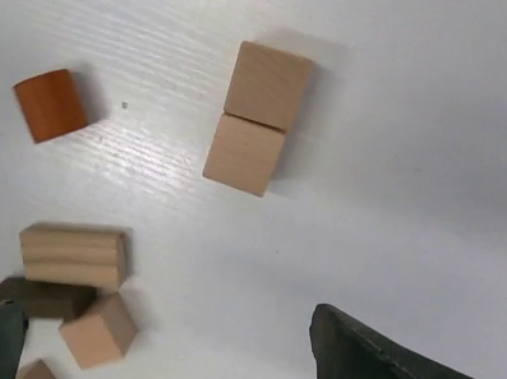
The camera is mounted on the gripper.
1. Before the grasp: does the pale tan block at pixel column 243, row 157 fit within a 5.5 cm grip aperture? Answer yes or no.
yes
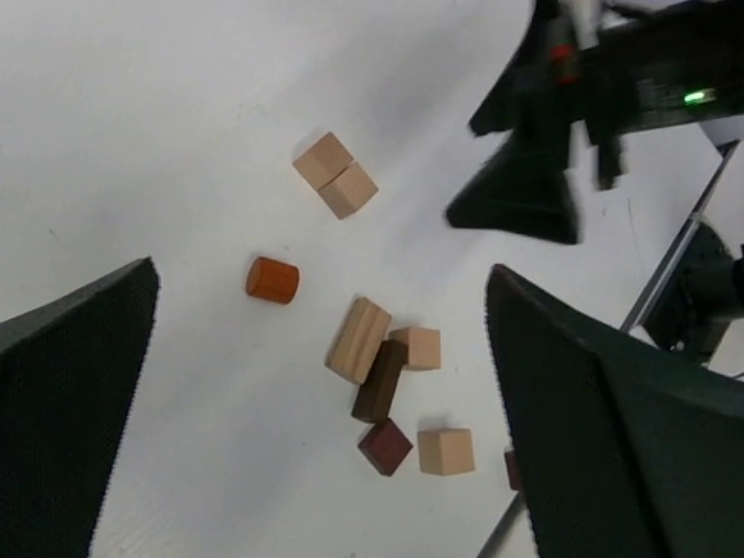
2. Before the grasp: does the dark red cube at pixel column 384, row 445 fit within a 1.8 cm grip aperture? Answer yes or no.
no
